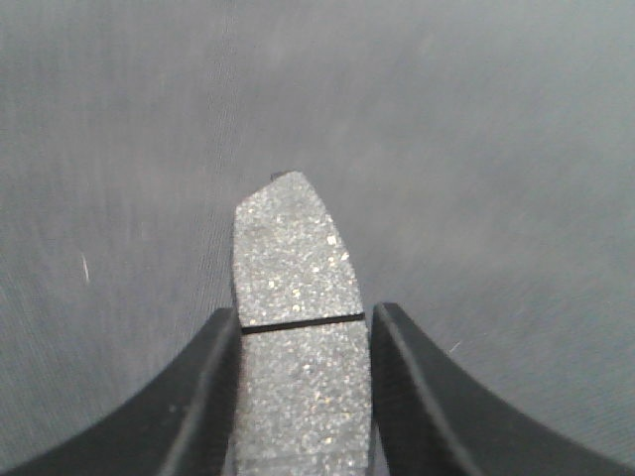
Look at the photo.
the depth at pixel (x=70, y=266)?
Somewhere near 10.7 in.
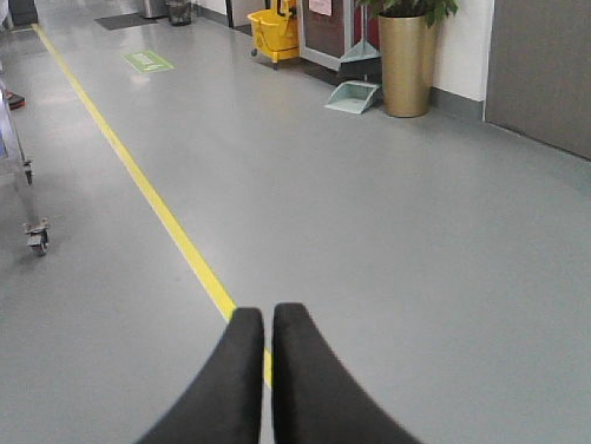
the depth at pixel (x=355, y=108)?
Somewhere near 130.1 in.
